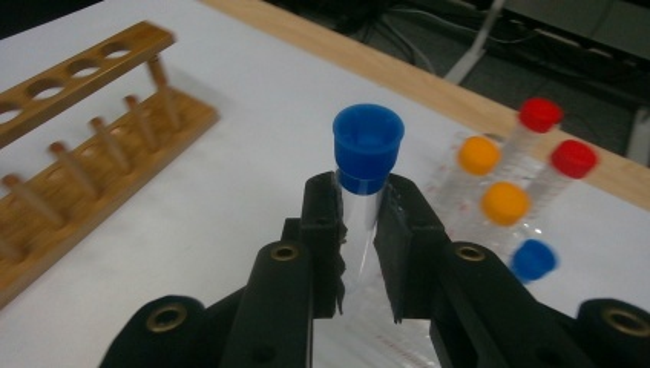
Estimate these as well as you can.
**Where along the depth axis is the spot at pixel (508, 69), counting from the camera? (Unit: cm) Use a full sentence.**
Looking through the camera, the spot at pixel (508, 69) is about 156.8 cm away.

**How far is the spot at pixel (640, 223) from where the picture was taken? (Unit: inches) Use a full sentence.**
The distance between the lens and the spot at pixel (640, 223) is 12.4 in.

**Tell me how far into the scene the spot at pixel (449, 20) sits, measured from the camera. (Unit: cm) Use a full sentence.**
The distance between the lens and the spot at pixel (449, 20) is 176.4 cm.

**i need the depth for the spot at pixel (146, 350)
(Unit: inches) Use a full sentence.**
Relative to the camera, the spot at pixel (146, 350) sits at a depth of 2.0 in.

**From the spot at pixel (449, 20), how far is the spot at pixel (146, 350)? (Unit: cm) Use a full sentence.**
The segment joining the spot at pixel (449, 20) and the spot at pixel (146, 350) has a length of 205.3 cm.

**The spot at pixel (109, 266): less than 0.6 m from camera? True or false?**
true

